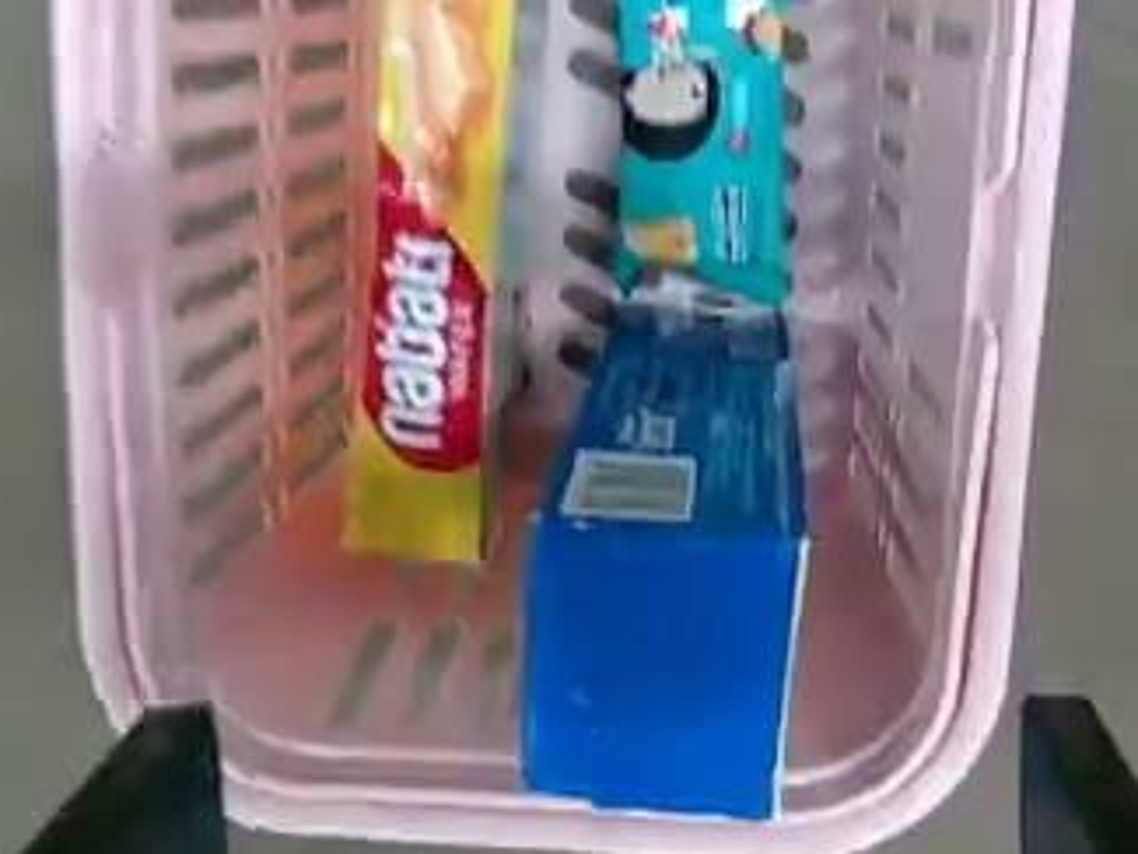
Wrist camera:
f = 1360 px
A gripper closing on the blue box at (670, 537) needs an opening of about 5.3 cm.
